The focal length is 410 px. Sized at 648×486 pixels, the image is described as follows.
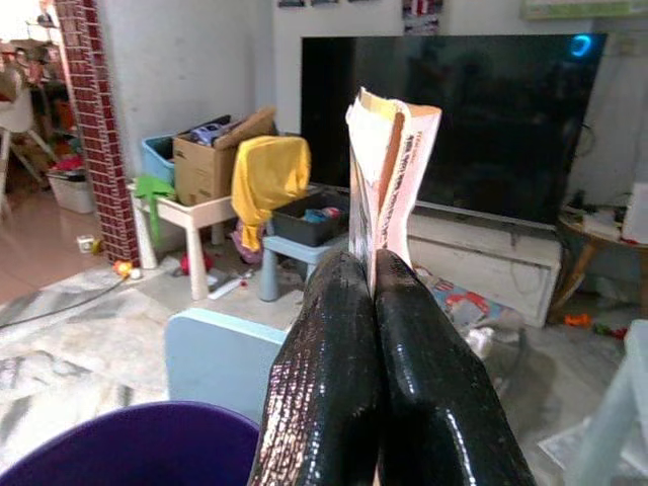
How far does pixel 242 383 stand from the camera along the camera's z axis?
47.2 centimetres

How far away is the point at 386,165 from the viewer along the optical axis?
0.085 m

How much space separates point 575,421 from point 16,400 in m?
1.539

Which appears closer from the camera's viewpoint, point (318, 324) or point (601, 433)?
point (318, 324)

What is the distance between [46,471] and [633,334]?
935mm

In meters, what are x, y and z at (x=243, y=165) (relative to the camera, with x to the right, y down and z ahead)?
(-0.273, -0.250, 1.420)

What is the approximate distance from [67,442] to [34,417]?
93.3 cm

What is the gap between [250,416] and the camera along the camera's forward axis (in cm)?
47.5

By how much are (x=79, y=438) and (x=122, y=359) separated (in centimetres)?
101.2

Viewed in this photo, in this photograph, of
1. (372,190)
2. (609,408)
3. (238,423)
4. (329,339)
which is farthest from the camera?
(609,408)

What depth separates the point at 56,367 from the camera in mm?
1264

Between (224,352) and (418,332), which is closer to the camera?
(418,332)

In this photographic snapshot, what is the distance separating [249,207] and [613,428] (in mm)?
1172

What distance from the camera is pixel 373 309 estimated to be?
7.4cm

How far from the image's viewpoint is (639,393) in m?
0.653

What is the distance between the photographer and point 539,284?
4.718 feet

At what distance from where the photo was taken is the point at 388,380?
0.061 m

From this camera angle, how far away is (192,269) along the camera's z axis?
5.153 feet

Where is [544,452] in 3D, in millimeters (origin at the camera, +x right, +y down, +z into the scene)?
(556, 537, 1024)

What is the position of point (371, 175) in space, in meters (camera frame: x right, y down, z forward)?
(0.010, -0.013, 0.087)

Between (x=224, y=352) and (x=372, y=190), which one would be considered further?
(x=224, y=352)

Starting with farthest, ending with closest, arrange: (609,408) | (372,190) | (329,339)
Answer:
1. (609,408)
2. (372,190)
3. (329,339)

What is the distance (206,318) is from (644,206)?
1465mm
